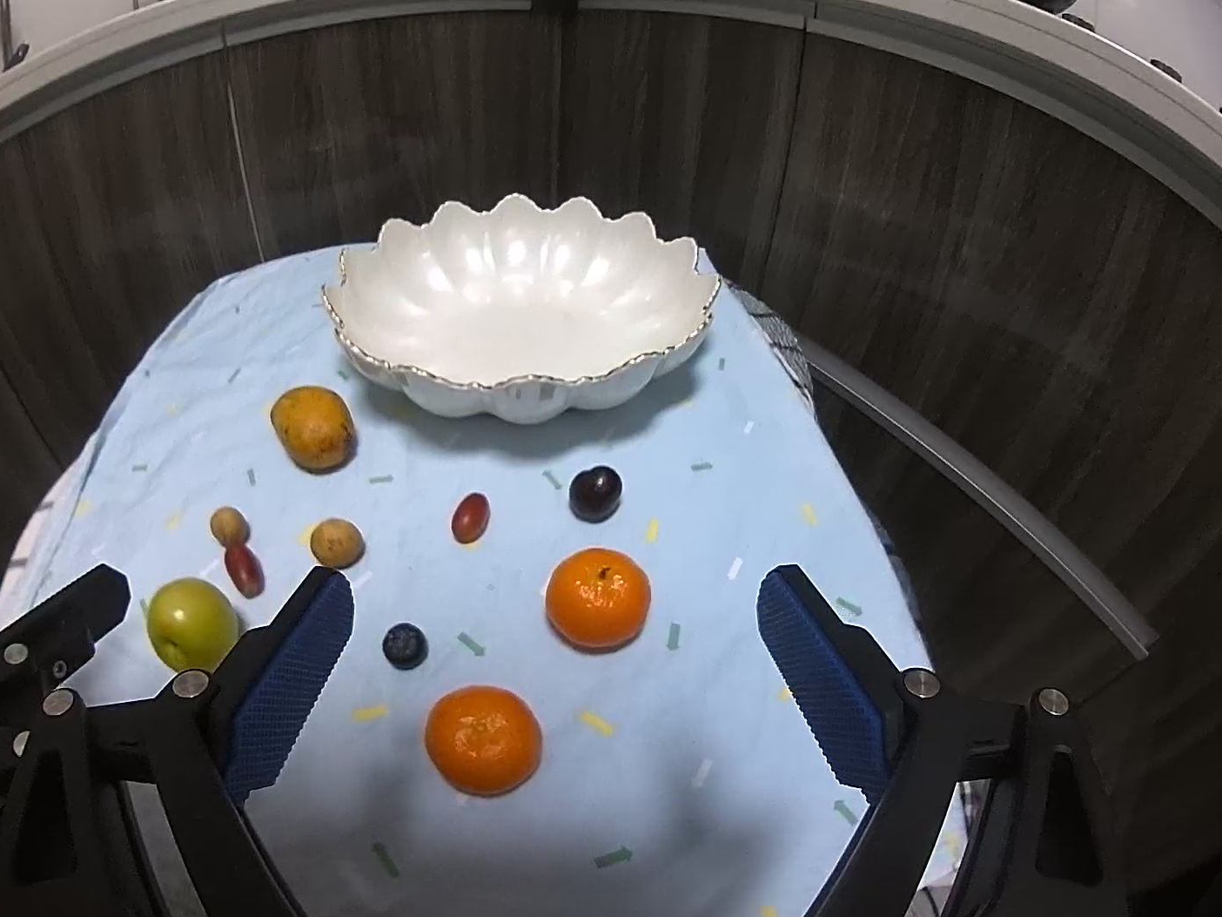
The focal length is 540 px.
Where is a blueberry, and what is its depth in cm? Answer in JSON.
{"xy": [597, 488], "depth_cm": 27.5}
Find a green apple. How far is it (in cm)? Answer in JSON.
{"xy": [191, 623], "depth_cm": 18.2}
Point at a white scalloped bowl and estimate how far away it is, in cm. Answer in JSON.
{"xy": [520, 312], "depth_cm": 43.8}
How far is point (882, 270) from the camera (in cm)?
40.2
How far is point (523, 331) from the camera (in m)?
0.413
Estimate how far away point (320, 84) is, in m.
0.486
